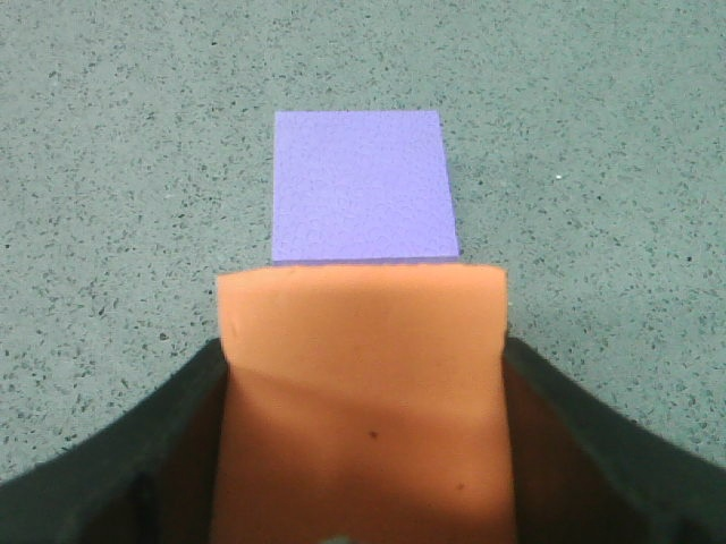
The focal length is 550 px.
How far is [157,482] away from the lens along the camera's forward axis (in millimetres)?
74

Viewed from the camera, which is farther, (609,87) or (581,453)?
(609,87)

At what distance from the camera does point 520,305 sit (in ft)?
0.775

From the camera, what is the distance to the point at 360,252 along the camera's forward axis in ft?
0.584

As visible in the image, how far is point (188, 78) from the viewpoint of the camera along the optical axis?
28.8cm

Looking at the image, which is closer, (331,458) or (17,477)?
(17,477)

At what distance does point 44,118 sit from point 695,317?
311 millimetres

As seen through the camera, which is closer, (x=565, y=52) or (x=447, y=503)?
(x=447, y=503)

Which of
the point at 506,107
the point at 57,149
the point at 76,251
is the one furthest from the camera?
the point at 506,107

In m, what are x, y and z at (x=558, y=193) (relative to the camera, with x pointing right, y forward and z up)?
(0.092, 0.264, 0.025)

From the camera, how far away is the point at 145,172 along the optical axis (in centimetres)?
26.0

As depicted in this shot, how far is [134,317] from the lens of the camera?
22.7 centimetres

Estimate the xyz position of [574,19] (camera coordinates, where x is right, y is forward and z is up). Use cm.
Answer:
(12.0, 32.0, 13.0)

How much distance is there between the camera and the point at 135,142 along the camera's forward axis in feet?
0.879

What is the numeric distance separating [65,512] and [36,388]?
17.7 centimetres

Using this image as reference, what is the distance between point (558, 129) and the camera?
0.282m

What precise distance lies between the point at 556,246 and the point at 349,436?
0.176 meters

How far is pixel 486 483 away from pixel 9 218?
0.236 m

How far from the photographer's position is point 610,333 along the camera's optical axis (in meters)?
0.232

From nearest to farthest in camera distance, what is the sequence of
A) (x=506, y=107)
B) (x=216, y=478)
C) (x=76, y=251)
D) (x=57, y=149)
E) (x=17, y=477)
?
(x=17, y=477), (x=216, y=478), (x=76, y=251), (x=57, y=149), (x=506, y=107)

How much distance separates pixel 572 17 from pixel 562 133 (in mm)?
86

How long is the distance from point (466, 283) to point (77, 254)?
7.61 inches

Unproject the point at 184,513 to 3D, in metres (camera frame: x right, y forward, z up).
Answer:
(-0.027, 0.085, -0.041)
